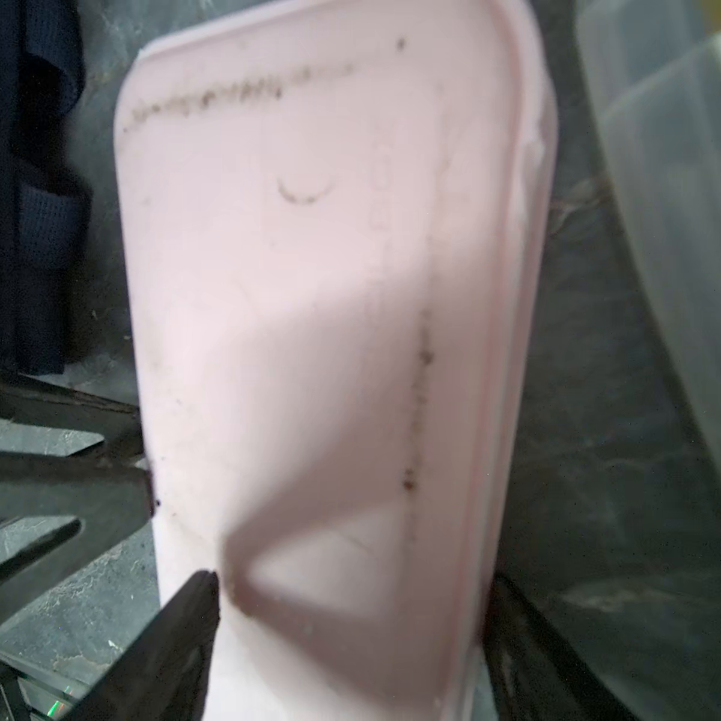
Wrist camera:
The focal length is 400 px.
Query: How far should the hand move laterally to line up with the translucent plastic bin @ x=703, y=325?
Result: Looks like 59 mm right.
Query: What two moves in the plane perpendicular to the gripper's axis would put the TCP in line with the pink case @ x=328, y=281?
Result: The gripper should go 3 mm left and 67 mm up.
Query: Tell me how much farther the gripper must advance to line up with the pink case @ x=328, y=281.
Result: 6 mm more.
